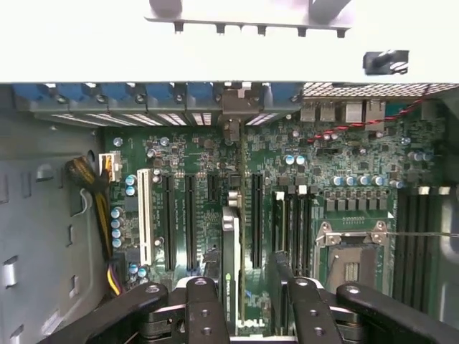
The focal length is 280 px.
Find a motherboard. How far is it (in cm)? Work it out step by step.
Pixel: (314, 200)
Edges: (112, 236), (396, 214)
Apparent size = √((396 - 112)² + (236 - 214)²) = 285 px
True size ≈ 27.1 cm
Depth = focal length × true size / apparent size = 280 × 27.1 / 285 = 26.6 cm
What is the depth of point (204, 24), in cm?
10.6
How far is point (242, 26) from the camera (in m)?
0.107
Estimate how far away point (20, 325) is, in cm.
14.8
